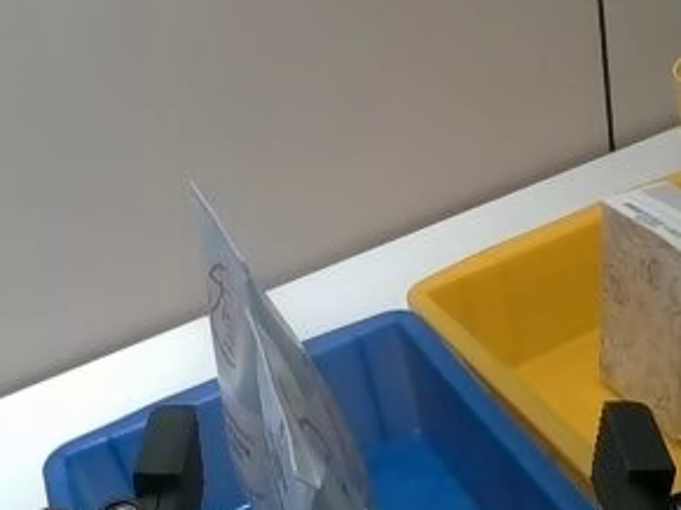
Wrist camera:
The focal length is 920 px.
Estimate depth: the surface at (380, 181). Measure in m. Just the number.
0.545

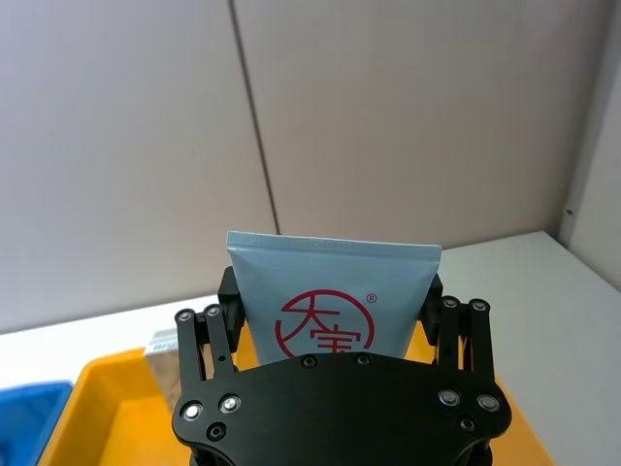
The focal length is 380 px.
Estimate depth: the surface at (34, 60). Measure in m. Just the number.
0.366

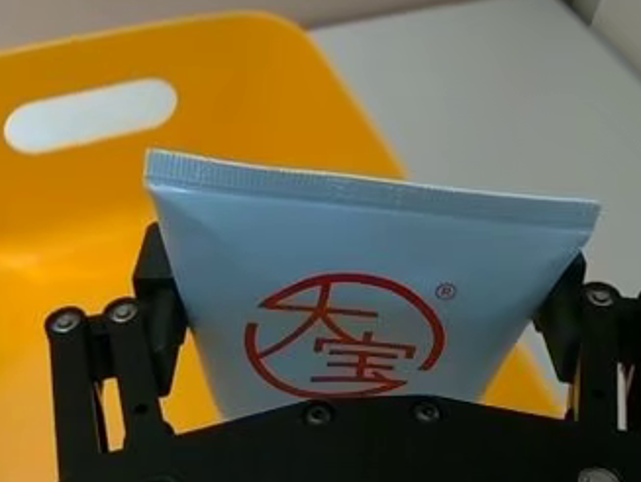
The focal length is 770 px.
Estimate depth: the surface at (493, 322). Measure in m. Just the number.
0.162

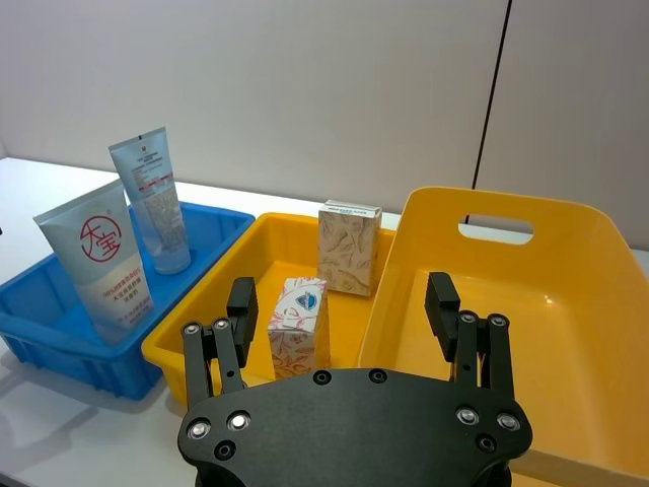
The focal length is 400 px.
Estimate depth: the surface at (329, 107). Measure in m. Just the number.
0.508

